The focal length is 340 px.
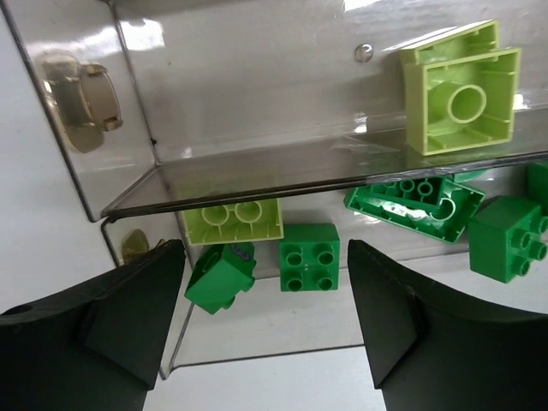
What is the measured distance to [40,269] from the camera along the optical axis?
0.665 ft

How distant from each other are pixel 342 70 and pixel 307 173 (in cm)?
6.1

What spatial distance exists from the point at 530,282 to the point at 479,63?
0.516 feet

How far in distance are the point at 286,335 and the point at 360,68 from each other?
0.551 feet

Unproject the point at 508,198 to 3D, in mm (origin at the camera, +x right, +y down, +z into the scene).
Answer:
(122, -6, 174)

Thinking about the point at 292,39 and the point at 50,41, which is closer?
the point at 50,41

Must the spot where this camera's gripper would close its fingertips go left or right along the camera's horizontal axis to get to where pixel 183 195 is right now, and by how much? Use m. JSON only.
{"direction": "left", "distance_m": 0.029}

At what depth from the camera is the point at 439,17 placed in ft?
0.48

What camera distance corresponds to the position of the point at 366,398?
0.819ft

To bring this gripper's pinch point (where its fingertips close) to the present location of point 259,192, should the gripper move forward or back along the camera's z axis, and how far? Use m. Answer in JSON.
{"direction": "back", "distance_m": 0.030}

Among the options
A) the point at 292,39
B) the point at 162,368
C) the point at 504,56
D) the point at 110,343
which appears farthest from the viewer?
the point at 162,368

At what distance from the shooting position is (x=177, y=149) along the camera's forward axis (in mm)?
171

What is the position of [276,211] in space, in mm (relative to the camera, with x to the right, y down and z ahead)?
(0, 1, 166)

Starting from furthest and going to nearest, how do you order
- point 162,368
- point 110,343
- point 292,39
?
point 162,368 > point 292,39 > point 110,343

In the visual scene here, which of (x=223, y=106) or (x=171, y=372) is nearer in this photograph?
(x=223, y=106)

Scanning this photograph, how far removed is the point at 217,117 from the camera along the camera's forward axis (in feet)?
0.54

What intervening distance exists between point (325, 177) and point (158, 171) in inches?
3.56

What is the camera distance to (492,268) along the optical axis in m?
0.17

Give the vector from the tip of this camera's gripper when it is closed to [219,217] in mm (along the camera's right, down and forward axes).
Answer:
(-22, -13, 14)

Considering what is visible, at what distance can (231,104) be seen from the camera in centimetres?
16.2

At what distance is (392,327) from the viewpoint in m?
0.09

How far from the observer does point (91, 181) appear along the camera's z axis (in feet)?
0.48

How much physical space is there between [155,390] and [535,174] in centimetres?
27.9

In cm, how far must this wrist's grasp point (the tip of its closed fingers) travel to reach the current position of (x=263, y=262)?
5.2

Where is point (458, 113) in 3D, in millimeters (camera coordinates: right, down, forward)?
(67, -36, 122)

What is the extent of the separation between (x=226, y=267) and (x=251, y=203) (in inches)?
1.30
